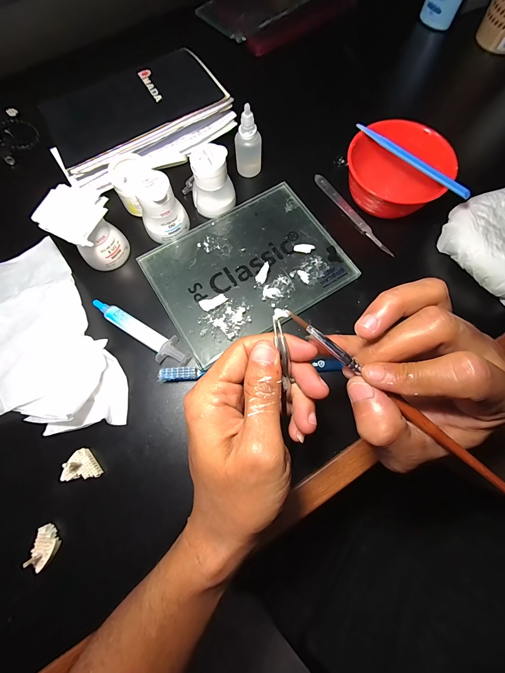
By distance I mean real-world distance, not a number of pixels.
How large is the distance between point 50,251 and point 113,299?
8.9 centimetres

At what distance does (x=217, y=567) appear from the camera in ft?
0.506

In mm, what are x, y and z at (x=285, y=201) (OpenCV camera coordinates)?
(40, -164, 341)

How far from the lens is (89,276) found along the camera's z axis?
1.062 feet

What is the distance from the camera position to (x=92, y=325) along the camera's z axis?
0.280m

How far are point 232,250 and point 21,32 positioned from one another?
48.5 cm

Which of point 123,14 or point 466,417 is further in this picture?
point 123,14

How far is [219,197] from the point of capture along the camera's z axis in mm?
331

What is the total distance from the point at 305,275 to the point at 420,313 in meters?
0.170

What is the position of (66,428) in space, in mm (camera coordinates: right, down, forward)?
(-170, 84, 259)

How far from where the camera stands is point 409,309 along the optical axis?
14.8cm

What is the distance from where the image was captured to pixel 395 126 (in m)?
0.313

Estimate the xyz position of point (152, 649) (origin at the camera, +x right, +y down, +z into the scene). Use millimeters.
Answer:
(-56, 174, 157)

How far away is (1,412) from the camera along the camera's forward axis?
26.1 centimetres

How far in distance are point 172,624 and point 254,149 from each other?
0.428m

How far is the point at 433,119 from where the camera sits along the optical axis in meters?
0.524

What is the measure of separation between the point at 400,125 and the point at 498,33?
0.293m

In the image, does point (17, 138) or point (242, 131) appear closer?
point (242, 131)

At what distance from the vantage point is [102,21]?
0.439 metres

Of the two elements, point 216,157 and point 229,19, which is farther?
point 229,19

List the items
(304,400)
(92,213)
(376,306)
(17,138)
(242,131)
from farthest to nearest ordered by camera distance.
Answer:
(17,138) > (242,131) > (92,213) > (304,400) > (376,306)

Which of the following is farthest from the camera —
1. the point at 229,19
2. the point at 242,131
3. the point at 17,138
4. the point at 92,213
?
the point at 229,19

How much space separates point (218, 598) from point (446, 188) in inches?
15.52
